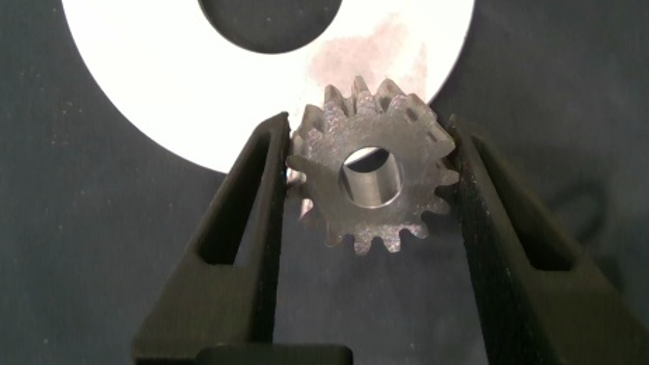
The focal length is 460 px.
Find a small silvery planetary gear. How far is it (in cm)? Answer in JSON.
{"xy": [371, 201], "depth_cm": 11.1}
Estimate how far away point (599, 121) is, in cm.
17.4
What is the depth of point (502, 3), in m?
0.163
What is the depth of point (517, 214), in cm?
9.2
